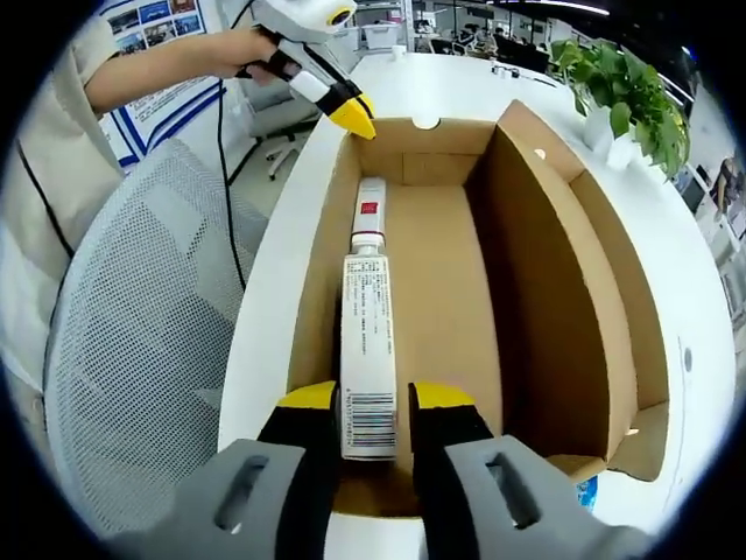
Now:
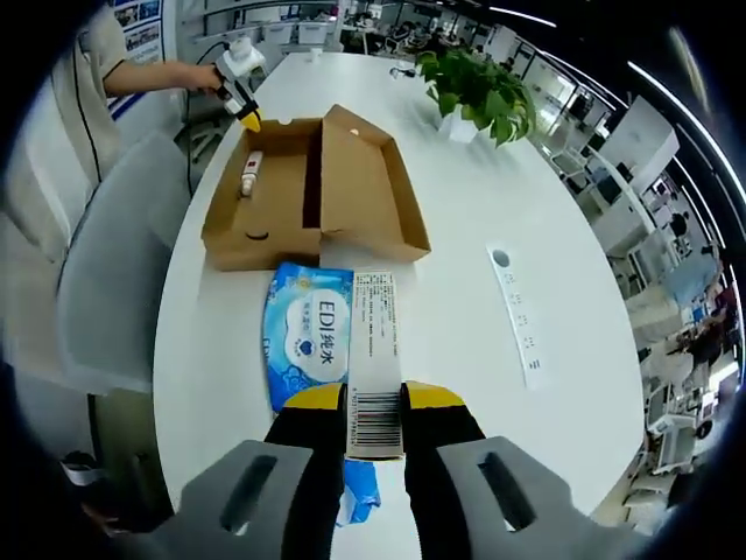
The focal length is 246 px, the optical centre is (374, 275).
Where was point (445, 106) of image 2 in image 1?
[618, 125]
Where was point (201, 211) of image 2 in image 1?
[269, 306]
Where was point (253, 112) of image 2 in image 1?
[355, 100]
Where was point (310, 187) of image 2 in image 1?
[495, 263]
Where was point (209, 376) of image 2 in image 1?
out of view
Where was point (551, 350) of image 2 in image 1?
out of view
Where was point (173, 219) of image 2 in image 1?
[218, 311]
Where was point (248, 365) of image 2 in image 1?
out of view
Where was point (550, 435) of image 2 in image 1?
out of view
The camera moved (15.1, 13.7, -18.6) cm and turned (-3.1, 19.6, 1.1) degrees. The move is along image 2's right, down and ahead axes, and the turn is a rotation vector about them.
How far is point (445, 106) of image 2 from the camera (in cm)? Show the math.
Same point in image 1: (618, 125)
Lens distortion: too large to triangulate
Depth: about 48.2 cm
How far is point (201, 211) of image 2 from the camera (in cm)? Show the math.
Same point in image 1: (269, 306)
Lens distortion: too large to triangulate
Depth: about 35.5 cm
